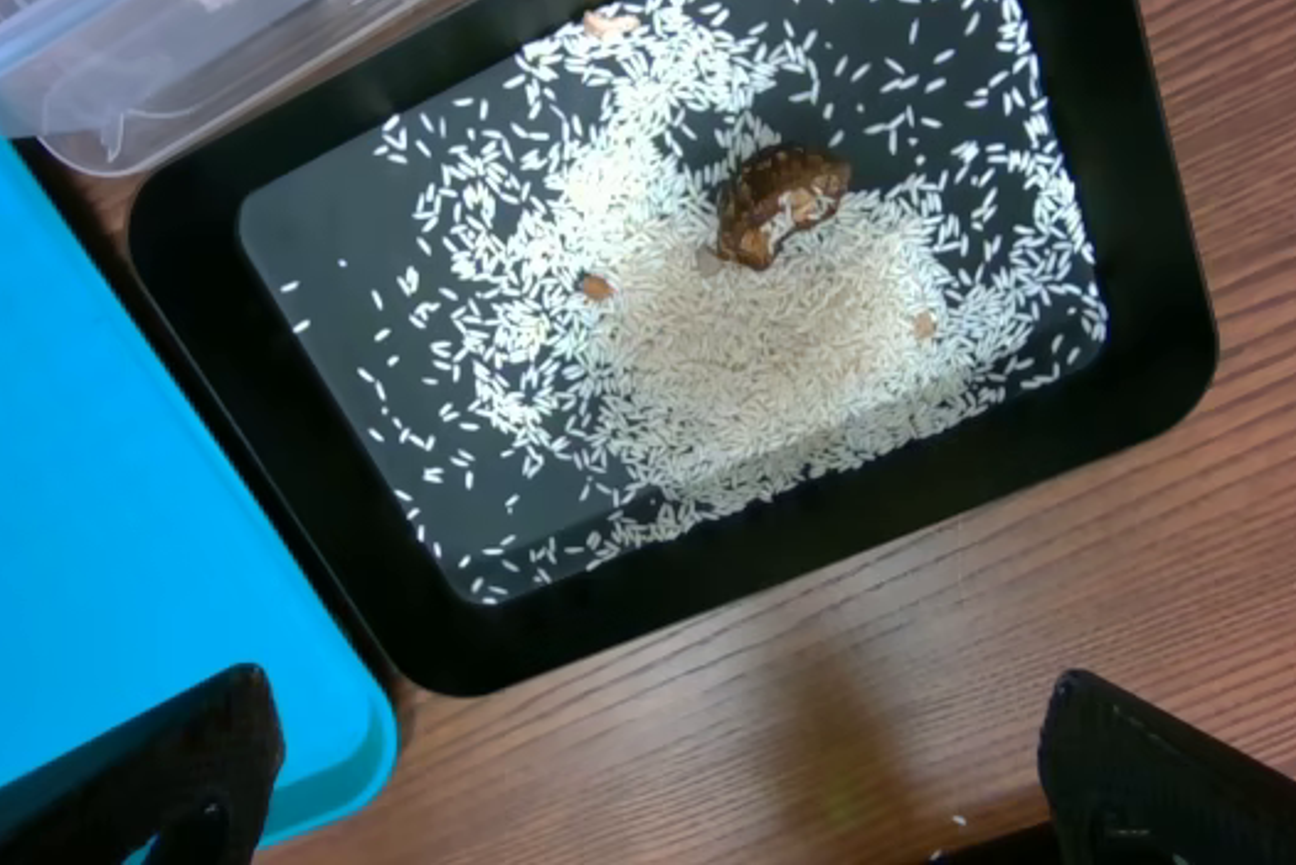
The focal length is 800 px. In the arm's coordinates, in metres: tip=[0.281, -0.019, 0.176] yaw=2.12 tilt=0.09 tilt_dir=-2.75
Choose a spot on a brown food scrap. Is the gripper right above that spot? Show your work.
Brown food scrap: at (792, 178)
Going straight down, the gripper lands at: (652, 340)
Offset right in the picture ≈ 0.040 m
Offset up in the picture ≈ 0.053 m
Picture right, in the arm's axes = (cos(yaw), sin(yaw)) = (cos(2.12), sin(2.12)) = (-0.522, 0.853)
Picture up, in the arm's axes = (-sin(yaw), cos(yaw)) = (-0.853, -0.522)
Move = offset right * picture right + offset up * picture up = 0.040 * (-0.522, 0.853) + 0.053 * (-0.853, -0.522) = (-0.066, 0.006) m
New position = tip + move = (0.281, -0.019) + (-0.066, 0.006) = (0.215, -0.013) m
Length of the move = sqrt((-0.066)^2 + 0.006^2) = 0.066 m
Lined up (within 0.02 m)? 0.066 >= 0.02, so no
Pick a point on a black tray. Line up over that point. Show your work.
Black tray: at (469, 646)
Going straight down, the gripper lands at: (652, 340)
Offset right in the picture ≈ -0.065 m
Offset up in the picture ≈ -0.109 m
Picture right, in the arm's axes = (cos(yaw), sin(yaw)) = (cos(2.12), sin(2.12)) = (-0.522, 0.853)
Picture up, in the arm's axes = (-sin(yaw), cos(yaw)) = (-0.853, -0.522)
Move = offset right * picture right + offset up * picture up = -0.065 * (-0.522, 0.853) + (-0.109) * (-0.853, -0.522) = (0.127, 0.001) m
New position = tip + move = (0.281, -0.019) + (0.127, 0.001) = (0.408, -0.018) m
Length of the move = sqrt(0.127^2 + 0.001^2) = 0.127 m
Lined up before moving (within 0.02 m)? 0.127 >= 0.02, so no
